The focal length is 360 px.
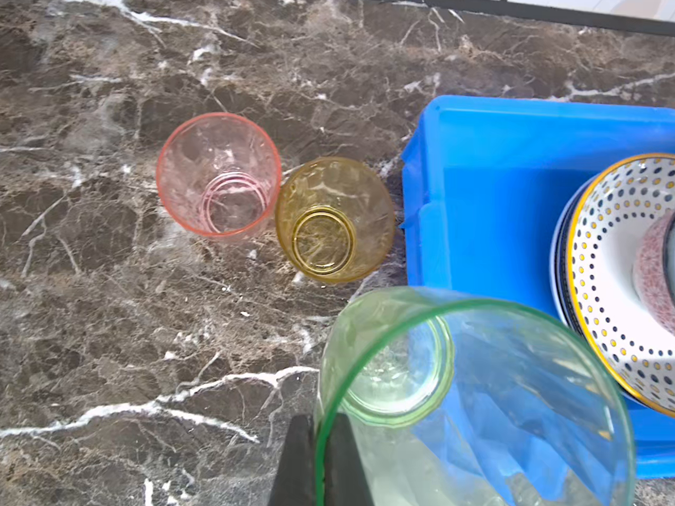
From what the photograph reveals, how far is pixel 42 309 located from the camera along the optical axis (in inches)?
11.36

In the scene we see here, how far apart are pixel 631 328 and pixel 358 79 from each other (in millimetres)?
327

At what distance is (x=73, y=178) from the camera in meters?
0.306

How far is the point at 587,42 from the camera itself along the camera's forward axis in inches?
16.21

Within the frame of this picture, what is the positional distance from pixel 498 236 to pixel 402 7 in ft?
0.827

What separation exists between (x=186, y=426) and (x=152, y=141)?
239 mm

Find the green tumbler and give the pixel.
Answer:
[474,412]

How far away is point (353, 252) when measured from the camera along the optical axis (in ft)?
1.089

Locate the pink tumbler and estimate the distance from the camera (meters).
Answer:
[218,174], 0.327 meters

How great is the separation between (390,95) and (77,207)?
12.40 inches

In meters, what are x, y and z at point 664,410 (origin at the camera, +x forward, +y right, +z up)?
(0.287, 0.243, -0.109)

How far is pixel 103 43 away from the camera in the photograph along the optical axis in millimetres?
328

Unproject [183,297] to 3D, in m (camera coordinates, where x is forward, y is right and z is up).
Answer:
(0.307, -0.136, -0.036)

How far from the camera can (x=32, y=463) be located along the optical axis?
0.896 feet

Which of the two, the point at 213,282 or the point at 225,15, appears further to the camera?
the point at 225,15

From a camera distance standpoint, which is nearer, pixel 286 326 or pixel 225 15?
pixel 286 326

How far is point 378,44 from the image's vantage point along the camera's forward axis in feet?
1.220

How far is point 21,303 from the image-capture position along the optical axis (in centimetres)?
28.7

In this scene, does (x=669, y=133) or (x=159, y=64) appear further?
(x=159, y=64)
